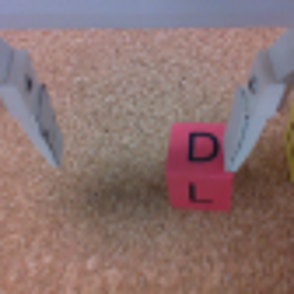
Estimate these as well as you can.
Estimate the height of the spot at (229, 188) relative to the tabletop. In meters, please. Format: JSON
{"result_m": 0.024}
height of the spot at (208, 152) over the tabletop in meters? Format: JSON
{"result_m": 0.036}
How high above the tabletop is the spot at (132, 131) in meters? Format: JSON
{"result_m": 0.000}
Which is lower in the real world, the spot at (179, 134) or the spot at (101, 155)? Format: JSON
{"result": "spot at (101, 155)"}
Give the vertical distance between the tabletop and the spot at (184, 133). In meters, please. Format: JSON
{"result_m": 0.036}
